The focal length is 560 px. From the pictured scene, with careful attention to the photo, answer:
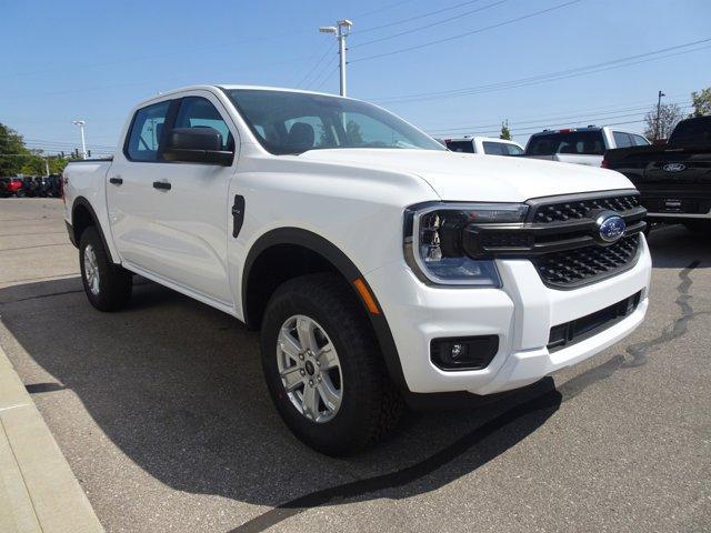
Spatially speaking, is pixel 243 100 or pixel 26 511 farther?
pixel 243 100

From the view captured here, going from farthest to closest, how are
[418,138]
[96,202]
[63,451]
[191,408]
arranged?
[96,202]
[418,138]
[191,408]
[63,451]

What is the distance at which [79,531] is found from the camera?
2143 millimetres

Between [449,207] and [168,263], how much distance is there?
97.2 inches

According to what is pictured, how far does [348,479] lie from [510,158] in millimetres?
1939

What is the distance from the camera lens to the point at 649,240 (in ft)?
30.5

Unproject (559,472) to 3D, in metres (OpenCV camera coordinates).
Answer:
(0.93, 0.94, 2.54)

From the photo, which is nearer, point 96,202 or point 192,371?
point 192,371

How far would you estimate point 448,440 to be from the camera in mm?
2852

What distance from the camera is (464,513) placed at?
227 cm

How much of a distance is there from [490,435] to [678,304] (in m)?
3.36

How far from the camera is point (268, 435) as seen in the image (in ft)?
9.64

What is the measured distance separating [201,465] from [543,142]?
10.8 metres

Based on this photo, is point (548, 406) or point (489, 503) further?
point (548, 406)

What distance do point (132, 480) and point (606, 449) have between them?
7.38 ft

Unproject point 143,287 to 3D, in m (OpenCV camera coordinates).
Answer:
(-2.42, 0.24, 6.38)

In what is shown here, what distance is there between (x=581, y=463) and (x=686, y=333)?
2388 mm

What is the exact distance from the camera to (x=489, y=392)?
2.26 metres

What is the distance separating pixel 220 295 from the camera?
3.40 meters

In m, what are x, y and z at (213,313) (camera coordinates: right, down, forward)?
(-1.34, 0.45, 5.27)

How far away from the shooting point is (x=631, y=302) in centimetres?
290

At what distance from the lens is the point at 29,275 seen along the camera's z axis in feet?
24.5

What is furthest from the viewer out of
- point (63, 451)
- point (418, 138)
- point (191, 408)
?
point (418, 138)
